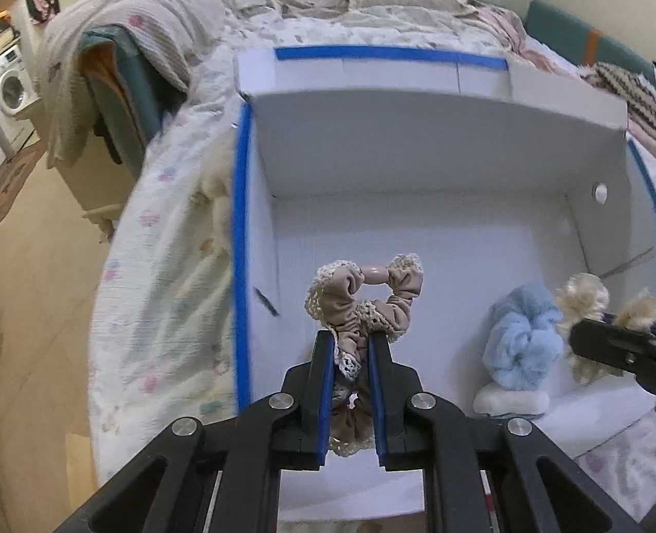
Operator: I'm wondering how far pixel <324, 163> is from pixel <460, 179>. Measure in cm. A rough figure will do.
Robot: 13 cm
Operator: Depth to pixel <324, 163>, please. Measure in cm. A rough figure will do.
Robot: 24 cm
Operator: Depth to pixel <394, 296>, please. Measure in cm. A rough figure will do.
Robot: 13 cm
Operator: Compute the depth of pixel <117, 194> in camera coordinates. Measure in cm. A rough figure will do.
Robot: 76 cm
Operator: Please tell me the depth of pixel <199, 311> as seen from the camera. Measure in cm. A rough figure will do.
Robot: 27 cm
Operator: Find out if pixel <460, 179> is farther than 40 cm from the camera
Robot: no
